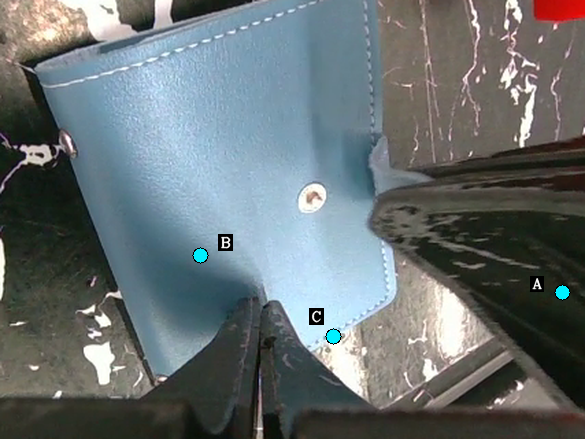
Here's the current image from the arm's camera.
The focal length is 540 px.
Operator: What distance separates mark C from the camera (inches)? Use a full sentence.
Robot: The camera is separated from mark C by 6.9 inches.
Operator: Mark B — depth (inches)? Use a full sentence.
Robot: The camera is separated from mark B by 5.2 inches.
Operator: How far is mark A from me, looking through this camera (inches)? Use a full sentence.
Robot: In this image, the depth of mark A is roughly 4.0 inches.
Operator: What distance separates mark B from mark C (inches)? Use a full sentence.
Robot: Going straight from mark B to mark C covers 2.5 inches.
